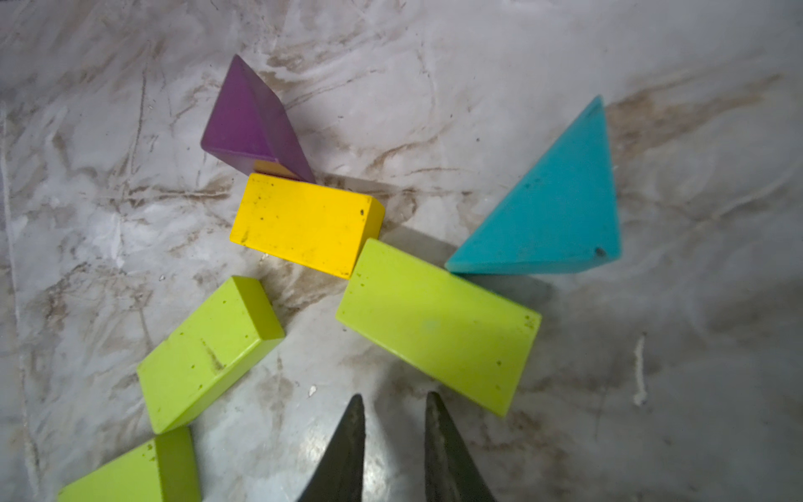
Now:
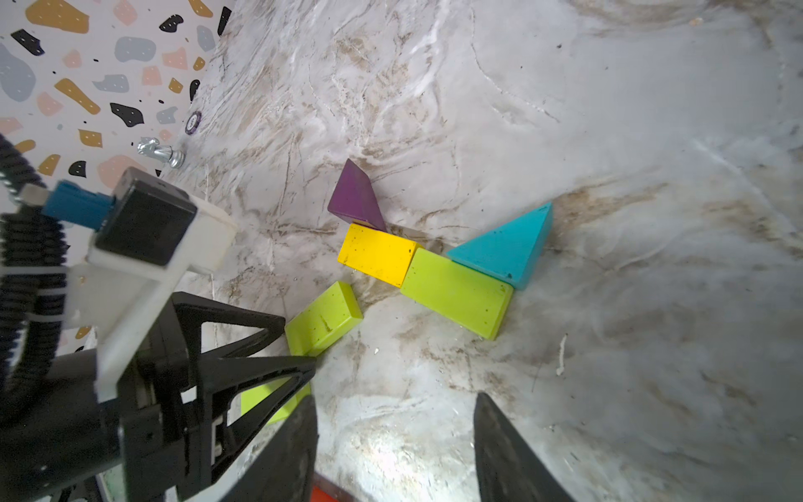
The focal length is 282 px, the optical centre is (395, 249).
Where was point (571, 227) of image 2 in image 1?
[629, 156]
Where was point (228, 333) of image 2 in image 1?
[44, 381]
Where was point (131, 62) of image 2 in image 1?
out of view
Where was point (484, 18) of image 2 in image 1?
out of view
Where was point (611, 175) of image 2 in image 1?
[685, 69]
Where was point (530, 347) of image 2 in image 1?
[583, 362]
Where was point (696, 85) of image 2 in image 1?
out of view
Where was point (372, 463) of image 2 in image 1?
out of view
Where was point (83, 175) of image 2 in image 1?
out of view
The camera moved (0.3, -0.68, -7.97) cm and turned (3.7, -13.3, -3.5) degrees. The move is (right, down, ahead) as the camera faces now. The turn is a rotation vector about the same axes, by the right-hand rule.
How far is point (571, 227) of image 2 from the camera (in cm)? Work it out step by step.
Same point in image 1: (629, 156)
Lens distortion: small
Corrected for the turn = (629, 156) rotated by (-3.7, 13.3, 3.5) degrees = (768, 174)
Disparity in x = 768 - 571 = 197 px
Pixels from centre = 768 - 395 = 373 px
Depth = (focal length × move right - pixels from centre × move ahead) / disparity = (282 × 0.3 - 373 × (-7.97)) / 197 = (84.6 - (-2972.81)) / 197 = 3057.41 / 197 = 15.5 cm
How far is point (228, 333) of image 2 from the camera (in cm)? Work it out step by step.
Same point in image 1: (44, 381)
Lens distortion: small, but non-square pixels can throw off triangulation
Depth by eye ≈ 27.6 cm
